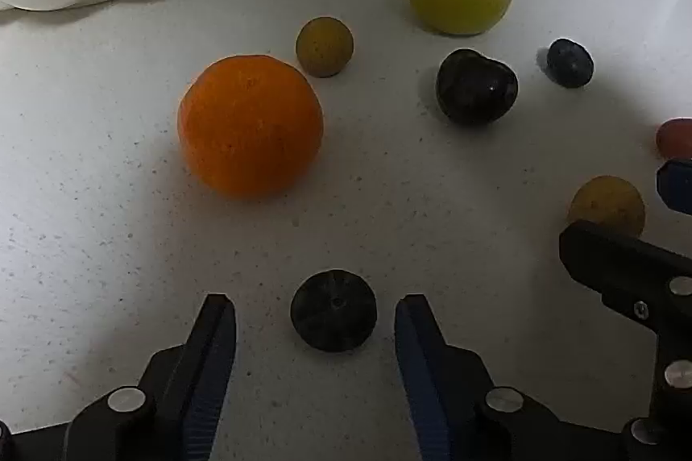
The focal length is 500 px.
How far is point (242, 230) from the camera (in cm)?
15.2
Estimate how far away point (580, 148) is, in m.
0.17
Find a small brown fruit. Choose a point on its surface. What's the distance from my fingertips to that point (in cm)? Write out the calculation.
Where the fingertips would meet: pixel (312, 308), depth ≈ 13.1 cm
Small brown fruit: pixel (324, 45), depth ≈ 18.0 cm
Forward = object depth − fingertip depth = 18.0 − 13.1 = 4.9 cm
Right of the fingertips ≈ 0.4 cm
Down from the fingertips ≈ -8.5 cm
Total distance = √(forward² + right² + down²) = √(4.9² + 0.4² + (-8.5)²) = 9.8 cm
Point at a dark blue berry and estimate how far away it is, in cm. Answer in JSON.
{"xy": [569, 62], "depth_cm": 18.4}
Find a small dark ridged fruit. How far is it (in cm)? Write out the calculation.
Position in the image: (333, 309)
Opposite edges: (289, 311), (376, 311)
Size in pixels = 376 − 289 = 87 px
Actual size ≈ 2.3 cm
Distance from the camera = focal length × actual size ÷ size in pixels = 500 × 2.3 ÷ 87 = 13.2 cm
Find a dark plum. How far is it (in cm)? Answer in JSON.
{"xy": [474, 87], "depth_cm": 16.2}
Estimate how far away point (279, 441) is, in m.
0.12
